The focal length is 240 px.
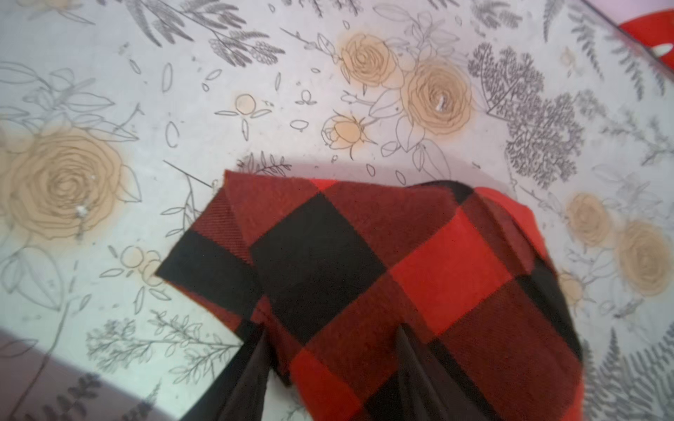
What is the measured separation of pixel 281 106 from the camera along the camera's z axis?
11.2cm

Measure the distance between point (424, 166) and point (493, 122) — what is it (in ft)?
0.163

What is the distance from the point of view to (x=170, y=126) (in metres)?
0.102

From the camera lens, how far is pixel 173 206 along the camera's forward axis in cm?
9.9

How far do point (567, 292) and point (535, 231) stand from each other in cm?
4.6

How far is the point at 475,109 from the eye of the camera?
13.0cm

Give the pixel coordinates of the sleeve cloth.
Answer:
[346, 255]

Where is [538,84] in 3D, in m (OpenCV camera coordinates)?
(0.122, -0.067, 0.140)

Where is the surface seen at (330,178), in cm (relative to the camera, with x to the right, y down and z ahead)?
(-0.1, -1.2, 11.2)

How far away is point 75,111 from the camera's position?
3.80 inches

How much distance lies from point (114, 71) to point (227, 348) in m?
0.119

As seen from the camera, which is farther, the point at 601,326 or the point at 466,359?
the point at 601,326

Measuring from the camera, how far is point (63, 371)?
0.283 ft

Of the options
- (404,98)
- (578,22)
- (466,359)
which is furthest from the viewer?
(578,22)

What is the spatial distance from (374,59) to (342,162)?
55mm

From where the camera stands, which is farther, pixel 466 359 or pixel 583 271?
pixel 583 271

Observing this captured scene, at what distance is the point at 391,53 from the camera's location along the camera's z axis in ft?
0.411

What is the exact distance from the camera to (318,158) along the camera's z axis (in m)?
0.112
